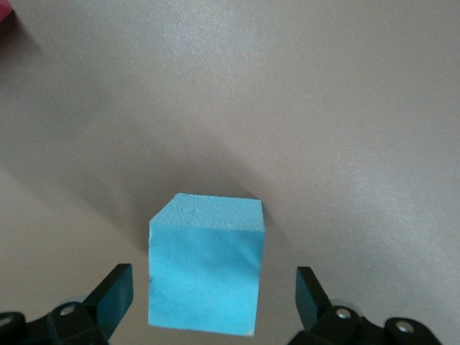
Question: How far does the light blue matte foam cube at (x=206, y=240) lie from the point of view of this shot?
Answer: About 14.0 centimeters from the camera.

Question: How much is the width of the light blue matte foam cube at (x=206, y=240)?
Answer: About 5.8 centimeters across.

